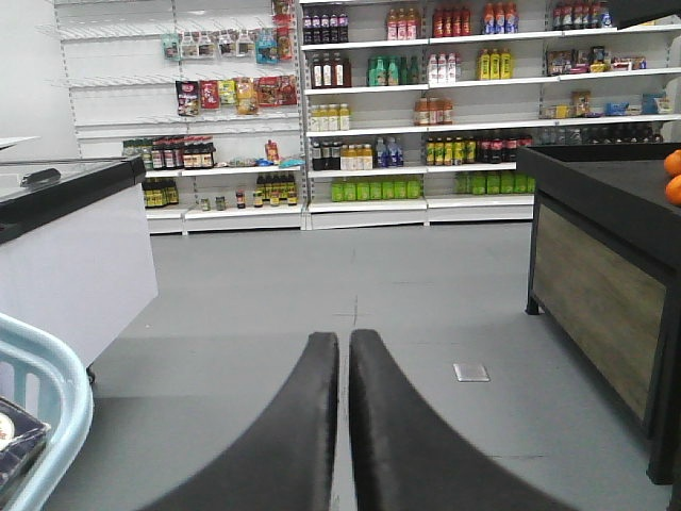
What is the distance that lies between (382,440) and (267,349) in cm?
215.1

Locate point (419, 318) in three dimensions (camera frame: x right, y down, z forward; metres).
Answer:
(0.374, 0.365, 2.386)

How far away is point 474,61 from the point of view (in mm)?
3882

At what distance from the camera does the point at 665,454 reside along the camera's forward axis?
1335 mm

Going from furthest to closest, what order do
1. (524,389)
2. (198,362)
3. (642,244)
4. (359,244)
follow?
(359,244)
(198,362)
(524,389)
(642,244)

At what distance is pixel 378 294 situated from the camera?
267.9 cm

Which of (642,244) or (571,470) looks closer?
(642,244)

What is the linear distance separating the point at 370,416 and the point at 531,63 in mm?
4255

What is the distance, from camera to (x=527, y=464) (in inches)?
57.76

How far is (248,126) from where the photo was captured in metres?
4.09

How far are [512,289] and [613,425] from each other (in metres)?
1.11

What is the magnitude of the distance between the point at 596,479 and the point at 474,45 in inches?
125.47

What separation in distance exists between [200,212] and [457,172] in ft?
6.50

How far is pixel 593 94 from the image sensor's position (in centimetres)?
391.4

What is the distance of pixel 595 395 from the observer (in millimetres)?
1765

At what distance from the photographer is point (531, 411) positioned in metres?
1.70

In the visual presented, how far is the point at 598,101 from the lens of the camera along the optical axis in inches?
154.78

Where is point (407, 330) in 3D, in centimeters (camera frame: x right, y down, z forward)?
(30.1, 39.9, 227.6)

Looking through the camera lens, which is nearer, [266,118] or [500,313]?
[500,313]

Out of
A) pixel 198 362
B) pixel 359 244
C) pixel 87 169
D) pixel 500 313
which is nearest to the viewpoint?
pixel 87 169

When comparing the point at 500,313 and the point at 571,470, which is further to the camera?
the point at 500,313

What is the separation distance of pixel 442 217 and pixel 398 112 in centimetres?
88.1

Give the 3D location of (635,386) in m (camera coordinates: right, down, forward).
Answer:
(0.822, 0.410, 1.461)
